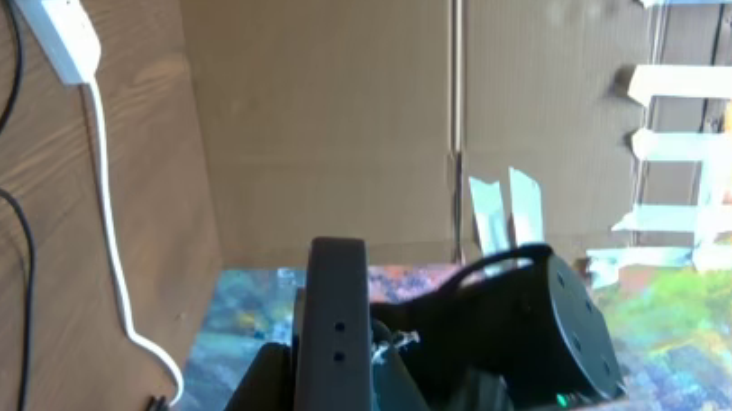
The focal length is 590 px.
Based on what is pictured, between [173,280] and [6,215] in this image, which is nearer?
[6,215]

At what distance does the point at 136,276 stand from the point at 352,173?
0.456m

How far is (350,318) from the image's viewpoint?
88 millimetres

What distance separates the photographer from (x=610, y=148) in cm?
102.8

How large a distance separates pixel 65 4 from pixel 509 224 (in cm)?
82.4

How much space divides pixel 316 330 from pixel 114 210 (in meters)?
0.615

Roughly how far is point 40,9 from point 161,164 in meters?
0.355

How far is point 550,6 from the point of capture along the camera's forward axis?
923mm

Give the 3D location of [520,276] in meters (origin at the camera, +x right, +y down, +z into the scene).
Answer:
(0.061, 0.028, 0.245)

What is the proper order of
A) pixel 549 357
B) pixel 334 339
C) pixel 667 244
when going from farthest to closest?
1. pixel 667 244
2. pixel 549 357
3. pixel 334 339

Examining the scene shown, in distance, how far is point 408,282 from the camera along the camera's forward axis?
3.733 feet

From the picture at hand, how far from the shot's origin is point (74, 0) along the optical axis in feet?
1.640

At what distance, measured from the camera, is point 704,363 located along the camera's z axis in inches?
48.41

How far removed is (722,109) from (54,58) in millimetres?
994

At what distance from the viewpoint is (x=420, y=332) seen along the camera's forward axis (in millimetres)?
263

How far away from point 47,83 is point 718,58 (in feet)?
3.179

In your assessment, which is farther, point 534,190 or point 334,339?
point 534,190

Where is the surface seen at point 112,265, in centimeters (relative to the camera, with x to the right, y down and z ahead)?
(-27.9, 6.7, 62.3)

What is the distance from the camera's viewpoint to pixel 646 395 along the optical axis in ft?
4.146

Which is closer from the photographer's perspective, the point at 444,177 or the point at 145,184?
the point at 145,184

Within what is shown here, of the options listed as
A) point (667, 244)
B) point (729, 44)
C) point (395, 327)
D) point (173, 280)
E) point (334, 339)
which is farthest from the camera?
point (667, 244)

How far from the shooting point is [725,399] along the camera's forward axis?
1.270 metres

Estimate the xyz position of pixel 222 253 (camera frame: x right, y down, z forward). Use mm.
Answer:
(-274, 91, 1101)
